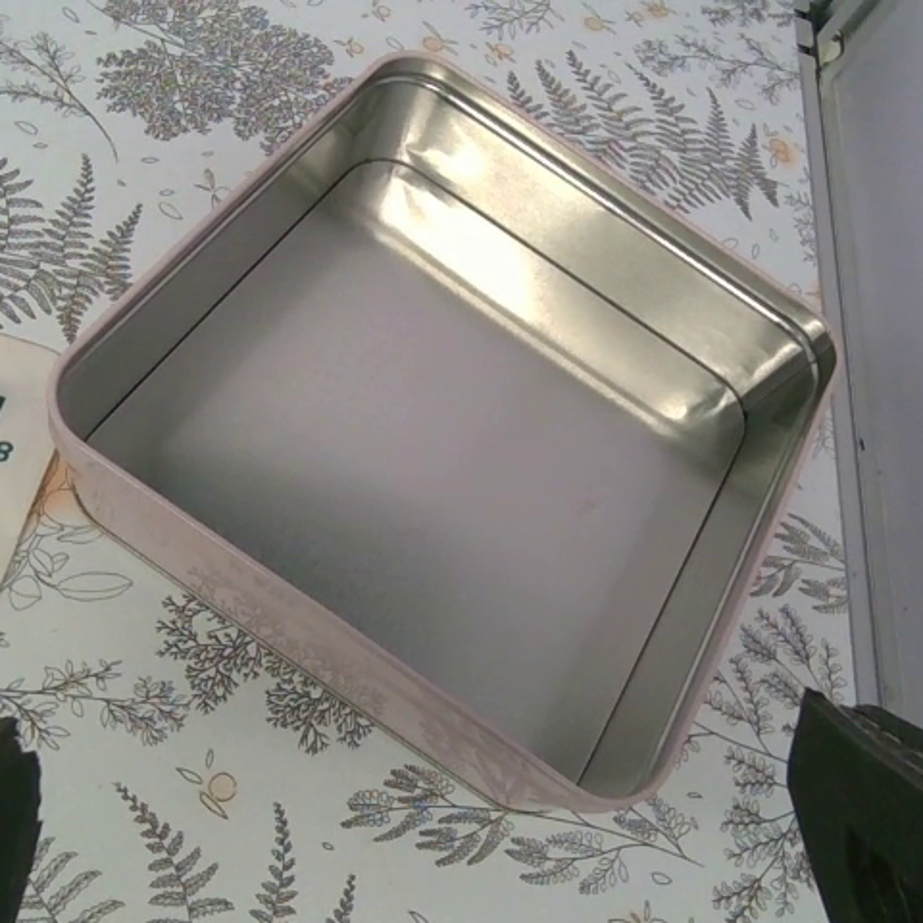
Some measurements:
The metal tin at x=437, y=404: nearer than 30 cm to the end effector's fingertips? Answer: yes
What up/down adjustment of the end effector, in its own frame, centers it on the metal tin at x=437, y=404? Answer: down: 3.3 cm
